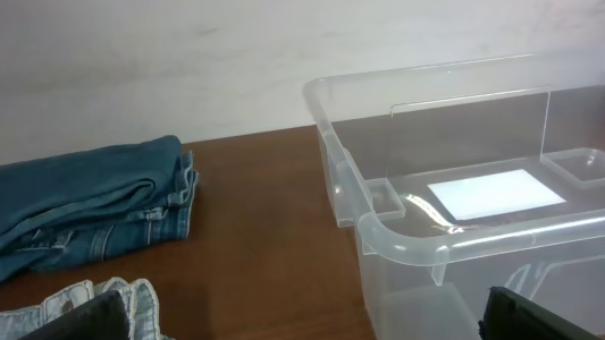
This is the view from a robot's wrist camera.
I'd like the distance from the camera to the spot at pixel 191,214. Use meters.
It's 0.434 meters away.
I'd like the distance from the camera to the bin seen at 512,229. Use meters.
It's 0.166 meters away.
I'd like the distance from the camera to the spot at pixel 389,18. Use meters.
It's 0.577 meters away.
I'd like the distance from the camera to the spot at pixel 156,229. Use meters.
It's 0.373 meters away.
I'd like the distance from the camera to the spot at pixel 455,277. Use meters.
It's 0.179 meters away.
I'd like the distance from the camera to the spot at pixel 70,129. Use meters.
It's 0.583 meters away.
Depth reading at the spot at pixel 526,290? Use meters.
Roughly 0.196 meters.
